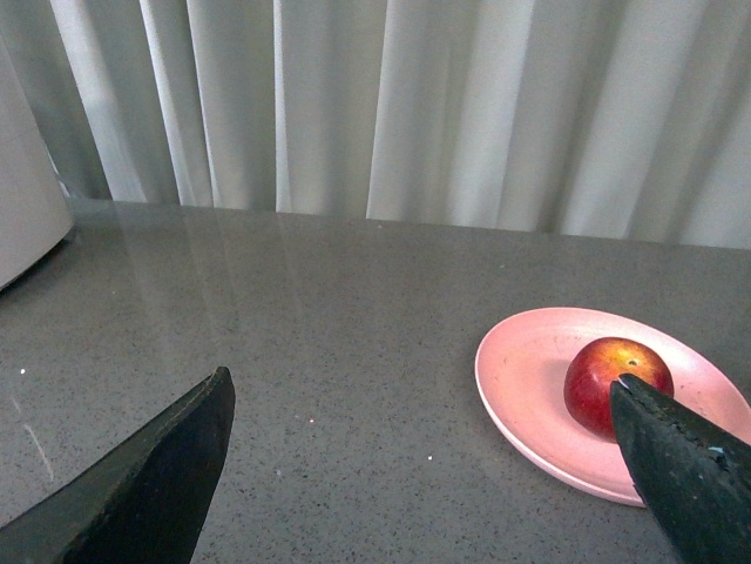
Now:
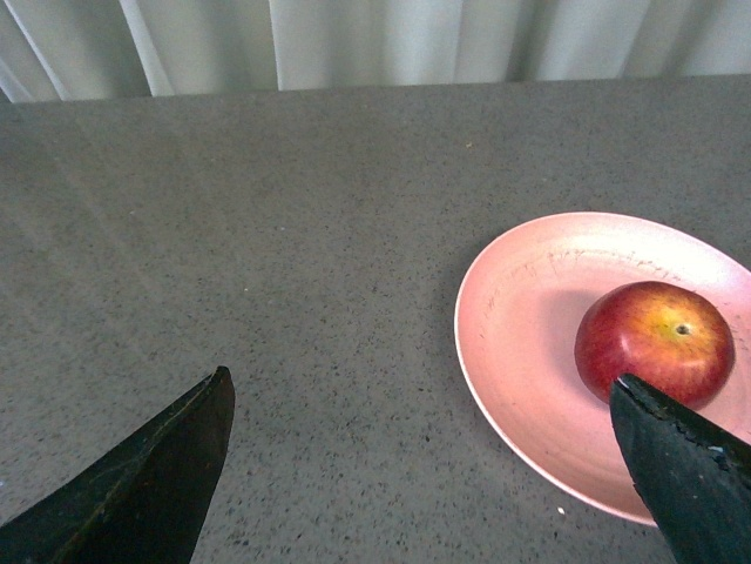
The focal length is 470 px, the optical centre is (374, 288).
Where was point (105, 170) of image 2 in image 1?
[235, 250]
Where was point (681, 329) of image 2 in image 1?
[631, 362]
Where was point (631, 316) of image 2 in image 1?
[597, 351]
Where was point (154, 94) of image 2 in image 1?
[277, 210]
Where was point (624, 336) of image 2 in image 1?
[591, 364]
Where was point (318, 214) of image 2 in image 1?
[384, 294]
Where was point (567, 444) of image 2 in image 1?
[553, 453]
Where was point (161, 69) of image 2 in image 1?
[287, 194]
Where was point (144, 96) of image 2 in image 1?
[271, 211]
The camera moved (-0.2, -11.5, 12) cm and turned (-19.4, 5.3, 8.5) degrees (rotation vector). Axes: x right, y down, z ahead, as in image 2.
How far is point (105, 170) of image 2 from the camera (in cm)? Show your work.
Match in image 1: (235, 250)
Lens distortion: small
With the camera's turn undone = (235, 250) rotated by (19.4, -5.3, -8.5) degrees = (154, 103)
Disparity in y = 103 - 170 = -67 px
Pixels from centre = 103 - 288 = -185 px
Depth = (focal length * move down - pixels from centre * move ahead) / disparity = (470 * (-11.5) - (-185) * 12) / (-67) = (-5405 - (-2220)) / (-67) = -3185 / (-67) = 47.5 cm
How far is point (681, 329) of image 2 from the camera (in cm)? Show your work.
Match in image 1: (631, 362)
Lens distortion: small
With the camera's turn undone = (631, 362) rotated by (19.4, -5.3, -8.5) degrees = (577, 167)
Disparity in y = 167 - 329 = -162 px
Pixels from centre = 167 - 288 = -121 px
Depth = (focal length * move down - pixels from centre * move ahead) / disparity = (470 * (-11.5) - (-121) * 12) / (-162) = (-5405 - (-1452)) / (-162) = -3953 / (-162) = 24.4 cm
